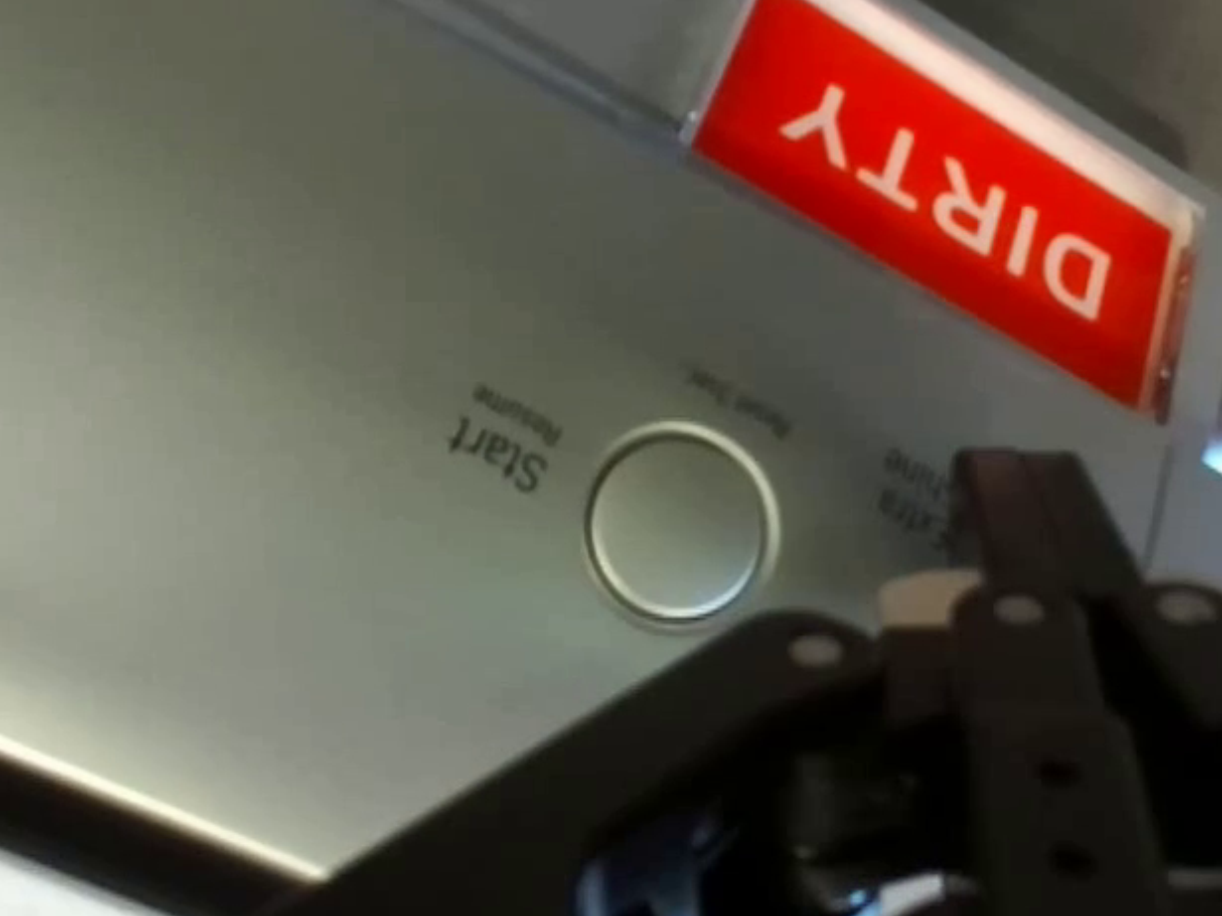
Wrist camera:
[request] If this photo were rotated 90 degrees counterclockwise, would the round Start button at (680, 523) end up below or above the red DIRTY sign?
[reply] Below.
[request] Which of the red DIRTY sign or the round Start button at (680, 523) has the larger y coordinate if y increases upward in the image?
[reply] The red DIRTY sign.
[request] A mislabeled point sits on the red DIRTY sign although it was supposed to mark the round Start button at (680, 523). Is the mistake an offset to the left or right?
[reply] Right.
